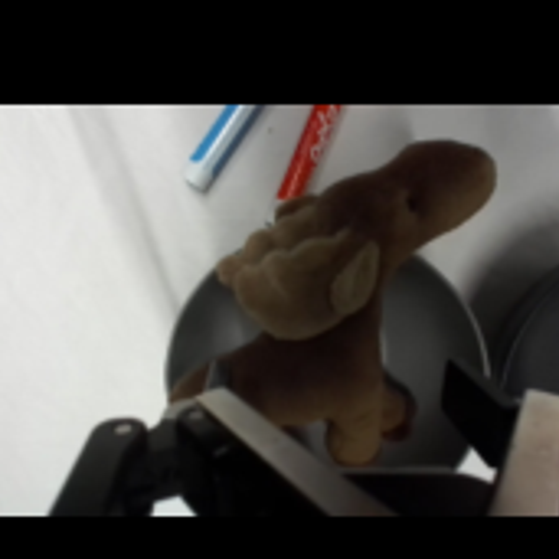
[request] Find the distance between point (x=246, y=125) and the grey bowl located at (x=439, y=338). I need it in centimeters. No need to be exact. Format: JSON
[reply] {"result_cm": 17}
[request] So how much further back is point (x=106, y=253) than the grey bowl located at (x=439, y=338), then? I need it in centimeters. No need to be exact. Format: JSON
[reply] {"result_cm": 5}
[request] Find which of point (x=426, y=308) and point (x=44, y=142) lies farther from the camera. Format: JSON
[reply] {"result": "point (x=44, y=142)"}
